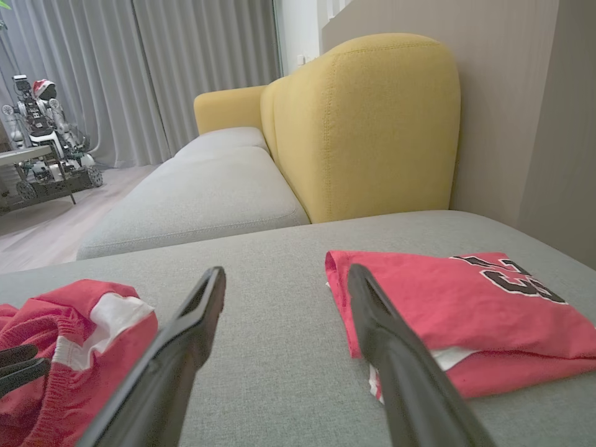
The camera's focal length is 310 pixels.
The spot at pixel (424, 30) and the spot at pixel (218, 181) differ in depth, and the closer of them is the spot at pixel (424, 30).
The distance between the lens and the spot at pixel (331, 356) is two hundred sixty-one millimetres.
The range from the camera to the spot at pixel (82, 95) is three thousand four hundred thirty-three millimetres.
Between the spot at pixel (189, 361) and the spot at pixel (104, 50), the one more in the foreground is the spot at pixel (189, 361).
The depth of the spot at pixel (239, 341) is two hundred eighty millimetres.
